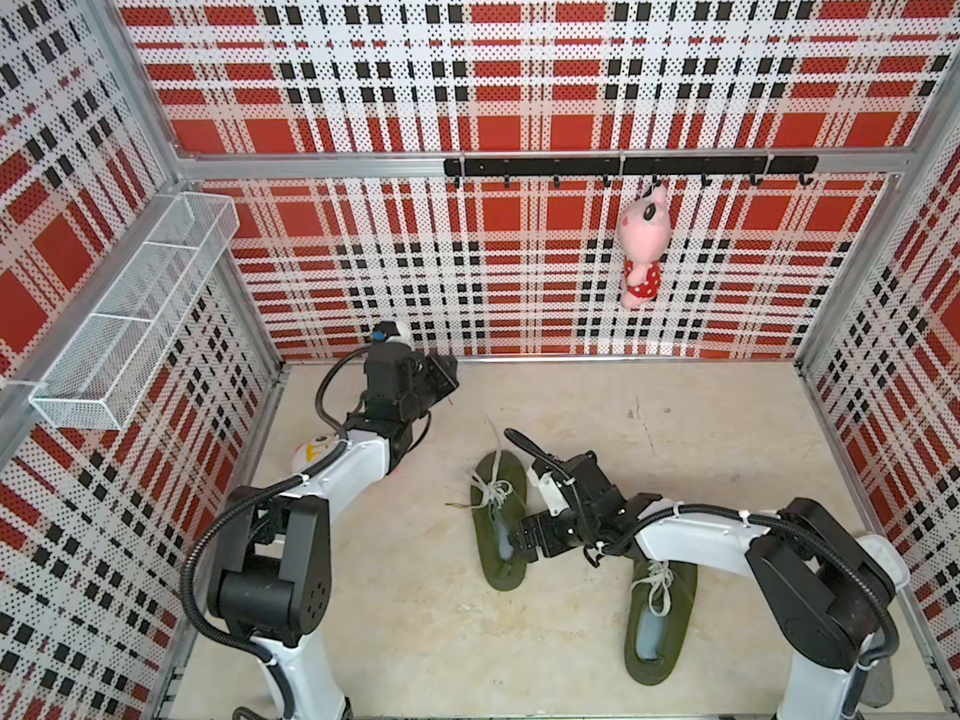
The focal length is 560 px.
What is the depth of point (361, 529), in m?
0.984
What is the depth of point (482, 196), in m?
0.982
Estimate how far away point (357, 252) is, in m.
1.071
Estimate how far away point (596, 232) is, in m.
1.049
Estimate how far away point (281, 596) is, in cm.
50.0
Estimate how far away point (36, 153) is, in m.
0.667
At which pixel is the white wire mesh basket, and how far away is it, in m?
(93, 384), 0.693 m
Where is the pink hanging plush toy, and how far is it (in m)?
(644, 216), 0.919 m
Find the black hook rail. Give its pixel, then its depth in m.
(756, 168), 0.908 m
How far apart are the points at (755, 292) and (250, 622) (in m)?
1.068
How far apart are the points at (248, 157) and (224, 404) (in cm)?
45.5
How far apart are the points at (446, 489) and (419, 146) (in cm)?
59.5
